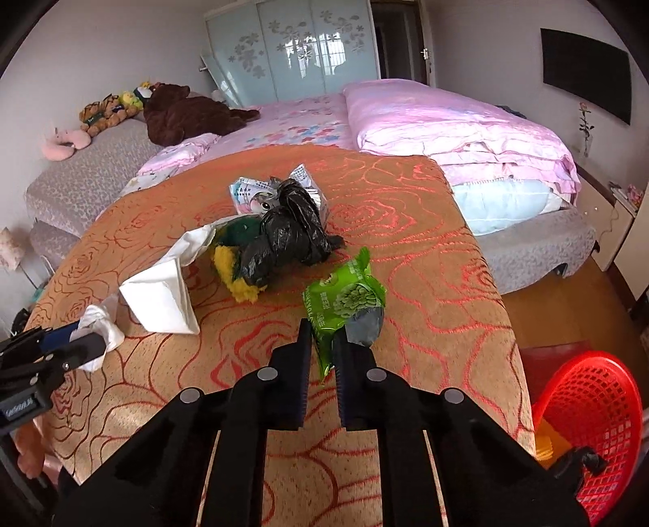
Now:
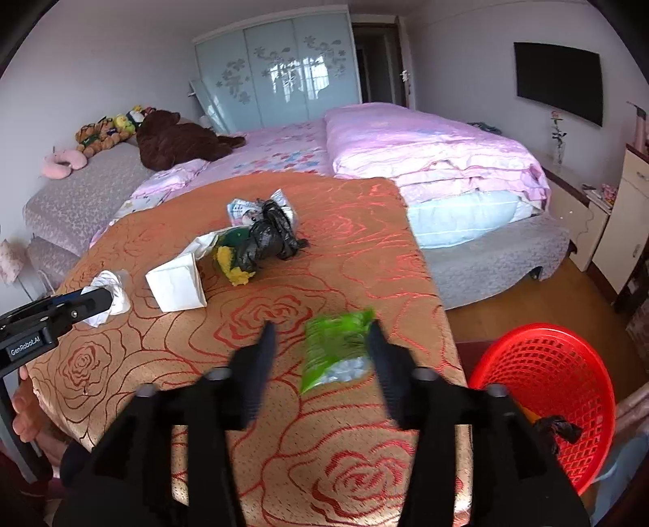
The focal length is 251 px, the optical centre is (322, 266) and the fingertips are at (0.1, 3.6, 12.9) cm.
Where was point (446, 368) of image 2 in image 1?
[521, 434]
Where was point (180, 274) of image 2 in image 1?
[159, 292]
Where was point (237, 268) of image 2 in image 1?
[241, 280]
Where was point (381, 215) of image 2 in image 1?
[432, 204]
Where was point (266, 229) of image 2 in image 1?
[284, 224]
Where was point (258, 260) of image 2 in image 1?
[272, 267]
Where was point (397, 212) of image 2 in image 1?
[449, 202]
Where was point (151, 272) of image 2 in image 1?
[129, 282]
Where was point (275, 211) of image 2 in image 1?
[297, 196]
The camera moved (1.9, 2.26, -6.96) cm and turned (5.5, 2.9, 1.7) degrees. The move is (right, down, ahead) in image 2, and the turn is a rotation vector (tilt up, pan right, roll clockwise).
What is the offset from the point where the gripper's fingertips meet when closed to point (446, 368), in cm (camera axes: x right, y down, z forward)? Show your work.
In image 1: (521, 434)
Lens distortion: too large to triangulate
Depth by eye ≈ 14.1 cm
Right of the camera ≈ 8.2 cm
Down from the camera ≈ 6.7 cm
From the fingertips = (right, down, depth) − fingertips = (8.2, 6.7, 14.1) − (0.1, 3.6, 12.9) = (8.1, 3.1, 1.2) cm
Is that point where the fingertips would close? no
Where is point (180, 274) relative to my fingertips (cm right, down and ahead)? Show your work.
In image 1: (159, 292)
Lens distortion: noticeable, but triangulation still works here
Without the rotation = (159, 292) rotated by (-5.5, -2.9, -1.7) degrees = (139, 323)
Shift in y = 323 − 274 = 49 px
Pixels from centre = 323 − 266 = 57 px
Depth = (focal length × move down − pixels from centre × move ahead) ÷ shift = (251 × 2.26 − 57 × (-6.96)) ÷ 49 = (567.26 − (-396.72)) ÷ 49 = 963.98 ÷ 49 = 19.7 cm
Right of the camera ≈ -12.6 cm
Down from the camera ≈ 0.7 cm
From the fingertips = (right, down, depth) − fingertips = (-12.6, 0.7, 19.7) − (0.1, 3.6, 12.9) = (-12.7, -2.9, 6.8) cm
Is that point where the fingertips would close? no
